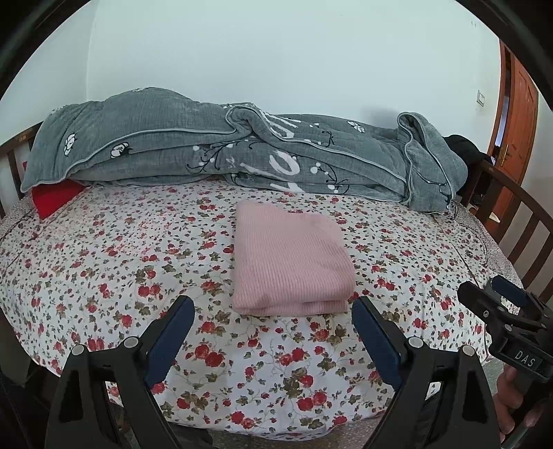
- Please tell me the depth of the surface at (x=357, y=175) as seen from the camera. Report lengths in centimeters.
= 63.0
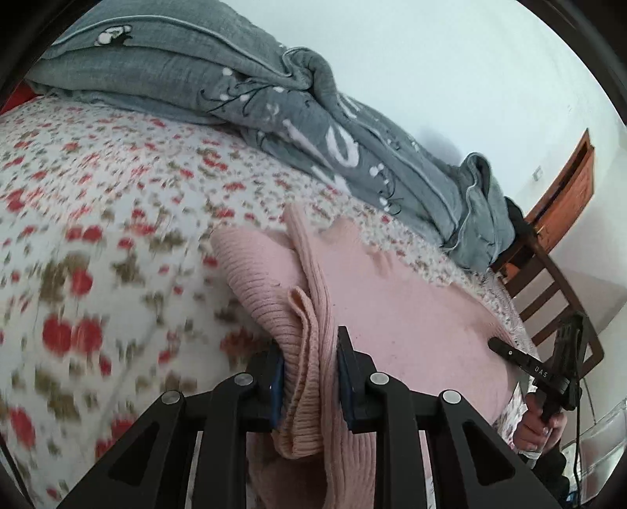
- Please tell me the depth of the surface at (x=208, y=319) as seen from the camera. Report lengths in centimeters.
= 13.6
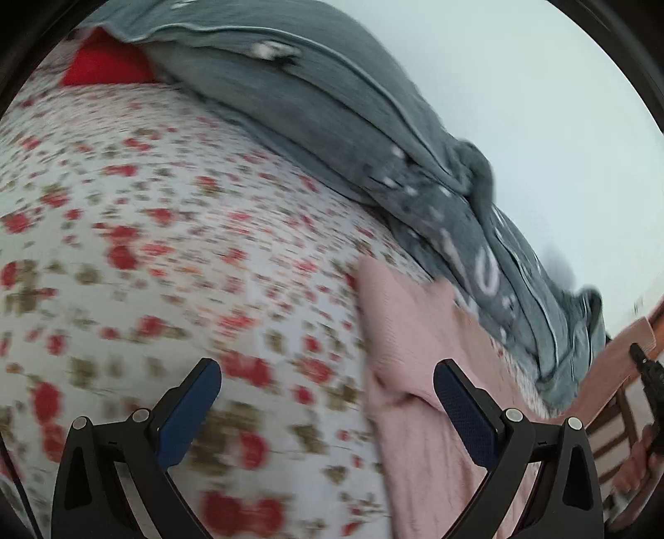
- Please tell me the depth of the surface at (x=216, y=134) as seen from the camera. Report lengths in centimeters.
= 29.7
